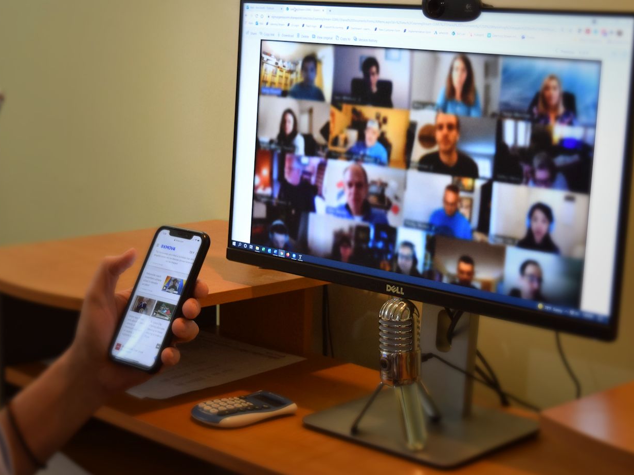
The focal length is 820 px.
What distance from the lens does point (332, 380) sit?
1080 millimetres

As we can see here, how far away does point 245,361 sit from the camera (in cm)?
115

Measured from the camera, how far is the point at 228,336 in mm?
1281

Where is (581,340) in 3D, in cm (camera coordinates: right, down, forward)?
(33, 13, 101)

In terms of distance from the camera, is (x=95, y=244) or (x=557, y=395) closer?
(x=557, y=395)

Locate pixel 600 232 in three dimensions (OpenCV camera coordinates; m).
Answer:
(0.26, 0.00, 0.76)

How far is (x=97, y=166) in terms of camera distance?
182 cm

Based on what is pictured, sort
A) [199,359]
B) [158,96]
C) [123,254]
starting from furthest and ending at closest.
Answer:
[158,96] > [199,359] > [123,254]

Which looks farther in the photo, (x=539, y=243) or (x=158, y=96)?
(x=158, y=96)

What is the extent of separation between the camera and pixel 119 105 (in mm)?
1736

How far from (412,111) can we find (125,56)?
39.1 inches

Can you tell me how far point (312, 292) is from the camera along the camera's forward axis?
1196 millimetres

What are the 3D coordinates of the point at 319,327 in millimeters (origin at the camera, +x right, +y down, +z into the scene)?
(3, 139, 1268)

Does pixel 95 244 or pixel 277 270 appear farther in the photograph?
pixel 95 244

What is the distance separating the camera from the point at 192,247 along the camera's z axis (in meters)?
1.00

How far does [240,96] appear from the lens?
1.05 m

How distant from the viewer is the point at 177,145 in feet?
5.23

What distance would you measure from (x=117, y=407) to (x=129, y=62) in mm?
908

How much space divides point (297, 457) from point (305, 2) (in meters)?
0.52

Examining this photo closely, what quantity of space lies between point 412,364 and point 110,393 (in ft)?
1.22

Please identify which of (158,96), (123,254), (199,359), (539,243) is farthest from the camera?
(158,96)

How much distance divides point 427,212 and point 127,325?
1.30 feet

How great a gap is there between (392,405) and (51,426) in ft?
1.29
